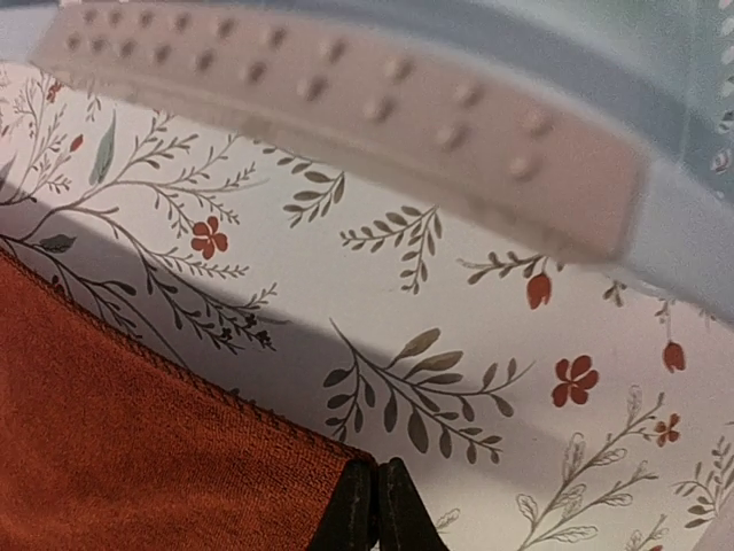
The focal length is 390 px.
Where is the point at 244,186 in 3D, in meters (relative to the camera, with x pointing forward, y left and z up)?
(0.123, 0.041, 0.029)

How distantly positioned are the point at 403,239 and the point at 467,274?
0.85 inches

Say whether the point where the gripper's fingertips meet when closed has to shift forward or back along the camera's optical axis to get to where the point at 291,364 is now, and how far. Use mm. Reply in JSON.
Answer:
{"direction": "forward", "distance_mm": 26}

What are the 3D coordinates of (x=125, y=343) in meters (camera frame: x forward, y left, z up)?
(0.111, 0.080, -0.023)

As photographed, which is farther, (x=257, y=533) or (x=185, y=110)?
(x=185, y=110)

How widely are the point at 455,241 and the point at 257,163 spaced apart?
0.225ft

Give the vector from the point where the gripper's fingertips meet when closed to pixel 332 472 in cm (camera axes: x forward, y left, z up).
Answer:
(0.8, 1.2, -0.4)

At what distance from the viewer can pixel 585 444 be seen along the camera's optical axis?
105mm

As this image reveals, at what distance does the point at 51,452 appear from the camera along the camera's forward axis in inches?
4.50

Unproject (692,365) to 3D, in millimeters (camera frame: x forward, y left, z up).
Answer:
(100, -111, -32)

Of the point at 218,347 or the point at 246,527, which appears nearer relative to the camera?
the point at 246,527

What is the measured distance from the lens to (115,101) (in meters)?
0.13

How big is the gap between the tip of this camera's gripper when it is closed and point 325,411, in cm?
3.0

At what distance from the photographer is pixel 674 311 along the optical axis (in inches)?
3.99

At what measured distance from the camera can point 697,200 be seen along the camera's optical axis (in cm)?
8.6

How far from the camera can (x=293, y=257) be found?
0.393 feet

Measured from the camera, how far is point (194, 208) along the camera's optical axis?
4.94 inches

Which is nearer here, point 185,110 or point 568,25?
point 568,25

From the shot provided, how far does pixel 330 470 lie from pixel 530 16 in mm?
153

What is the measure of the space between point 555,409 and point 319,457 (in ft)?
0.24

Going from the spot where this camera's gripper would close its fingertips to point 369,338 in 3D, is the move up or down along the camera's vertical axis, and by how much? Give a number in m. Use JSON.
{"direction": "up", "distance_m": 0.033}

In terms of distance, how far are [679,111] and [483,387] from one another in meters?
0.11

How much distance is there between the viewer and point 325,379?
0.386 ft

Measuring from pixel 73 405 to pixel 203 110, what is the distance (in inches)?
4.74

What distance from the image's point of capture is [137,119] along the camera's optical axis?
0.431 ft
